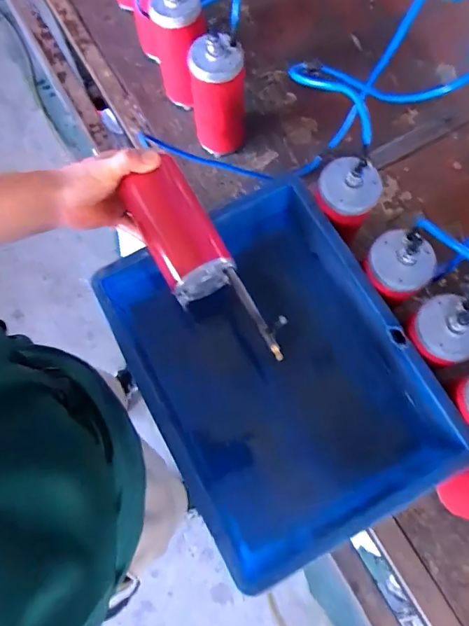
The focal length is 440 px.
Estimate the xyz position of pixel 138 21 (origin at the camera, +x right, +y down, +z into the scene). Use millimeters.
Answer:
(-182, -551, 840)

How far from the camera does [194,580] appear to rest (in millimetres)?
1226

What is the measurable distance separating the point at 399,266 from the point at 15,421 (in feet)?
1.361

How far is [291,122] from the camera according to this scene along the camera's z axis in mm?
784

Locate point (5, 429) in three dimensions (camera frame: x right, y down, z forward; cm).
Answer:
(-16.5, 8.4, 32.0)

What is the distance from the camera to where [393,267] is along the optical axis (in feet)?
1.665

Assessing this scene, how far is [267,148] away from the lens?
75.6cm

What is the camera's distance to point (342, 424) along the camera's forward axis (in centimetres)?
69.3

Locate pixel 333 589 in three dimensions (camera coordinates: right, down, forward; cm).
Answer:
(26.4, 73.8, 118.3)

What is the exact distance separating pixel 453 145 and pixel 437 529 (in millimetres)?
588

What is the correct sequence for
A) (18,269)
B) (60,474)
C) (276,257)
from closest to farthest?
1. (60,474)
2. (276,257)
3. (18,269)

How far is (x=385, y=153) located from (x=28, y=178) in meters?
0.546

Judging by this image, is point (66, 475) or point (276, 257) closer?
point (66, 475)

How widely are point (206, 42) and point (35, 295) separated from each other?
1.251 metres

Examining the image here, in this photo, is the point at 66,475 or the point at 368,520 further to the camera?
the point at 368,520

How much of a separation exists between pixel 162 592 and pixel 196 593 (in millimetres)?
94

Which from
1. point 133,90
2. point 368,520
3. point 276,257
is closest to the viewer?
point 368,520

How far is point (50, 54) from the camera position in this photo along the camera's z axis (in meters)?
0.809

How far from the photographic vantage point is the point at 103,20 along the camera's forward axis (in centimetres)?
88.1

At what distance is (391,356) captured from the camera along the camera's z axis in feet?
1.736

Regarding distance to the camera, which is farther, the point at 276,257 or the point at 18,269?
the point at 18,269

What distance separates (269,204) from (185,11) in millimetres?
318

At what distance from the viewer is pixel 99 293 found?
53.2 centimetres
